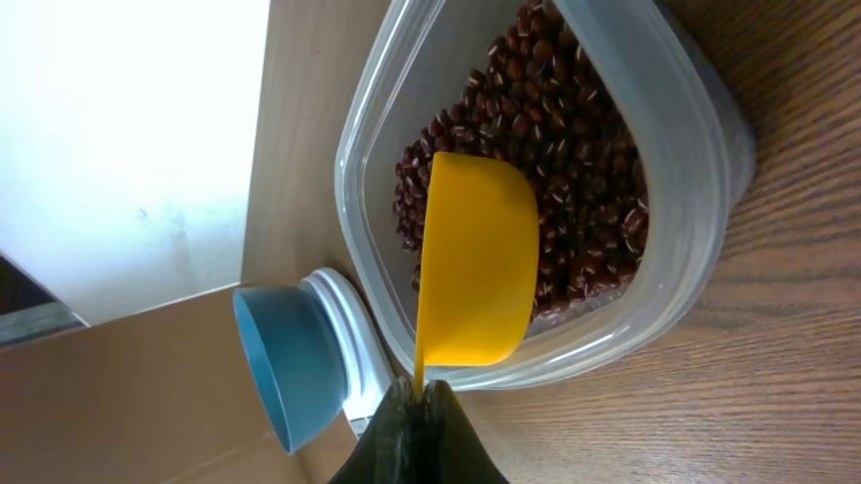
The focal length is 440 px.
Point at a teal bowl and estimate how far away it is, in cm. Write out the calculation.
Location: (285, 330)
Edges: (272, 288), (318, 432)
Span in the image = √((318 - 272)² + (432 - 288)²) = 151 px
True span ≈ 14.1 cm
Distance = focal length × true span / span in the image = 440 × 14.1 / 151 = 41.1 cm
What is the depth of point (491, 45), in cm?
14.9
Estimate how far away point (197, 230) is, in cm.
84.9
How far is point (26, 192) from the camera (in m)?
0.56
